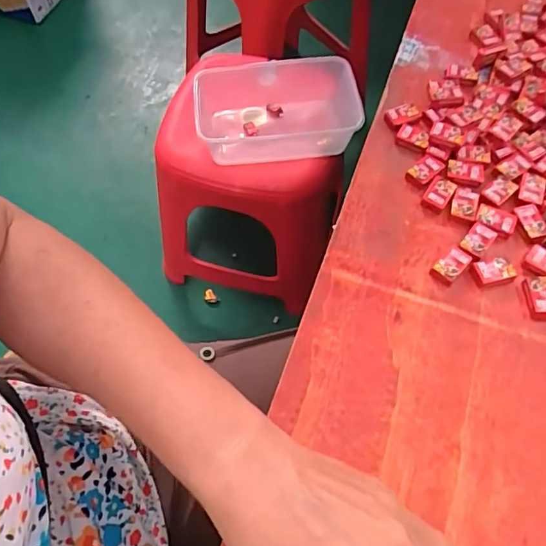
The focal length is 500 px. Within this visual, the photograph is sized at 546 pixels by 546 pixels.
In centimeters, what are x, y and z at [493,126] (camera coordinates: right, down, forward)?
(16.8, -11.2, 38.8)

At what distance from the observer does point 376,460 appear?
29.5 cm

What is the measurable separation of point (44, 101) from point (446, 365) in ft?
4.528

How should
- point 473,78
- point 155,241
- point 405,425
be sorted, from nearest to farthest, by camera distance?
point 405,425 → point 473,78 → point 155,241

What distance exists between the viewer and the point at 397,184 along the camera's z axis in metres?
0.379

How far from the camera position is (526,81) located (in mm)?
407

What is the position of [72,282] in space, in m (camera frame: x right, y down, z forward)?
(-0.113, 0.006, 0.277)

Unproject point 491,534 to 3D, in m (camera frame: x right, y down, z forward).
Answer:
(0.115, 0.139, 0.278)

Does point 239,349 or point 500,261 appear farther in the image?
point 239,349

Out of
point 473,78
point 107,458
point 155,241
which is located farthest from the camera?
point 155,241

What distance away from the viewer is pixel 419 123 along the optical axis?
40.0cm

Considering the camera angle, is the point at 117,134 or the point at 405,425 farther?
the point at 117,134

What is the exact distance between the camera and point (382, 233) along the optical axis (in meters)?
0.362

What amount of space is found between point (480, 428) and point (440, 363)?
42mm

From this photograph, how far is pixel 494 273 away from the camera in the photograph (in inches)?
13.41

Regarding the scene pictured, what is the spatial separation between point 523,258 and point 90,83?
126.4cm

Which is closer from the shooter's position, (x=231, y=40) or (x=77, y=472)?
(x=77, y=472)

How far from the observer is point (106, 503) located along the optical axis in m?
0.327

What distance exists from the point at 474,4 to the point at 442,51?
0.235ft

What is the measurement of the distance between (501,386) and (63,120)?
130.9 centimetres

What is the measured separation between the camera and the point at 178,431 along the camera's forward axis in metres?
0.239

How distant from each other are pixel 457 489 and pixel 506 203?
19.6cm

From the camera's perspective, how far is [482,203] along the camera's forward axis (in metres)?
0.364
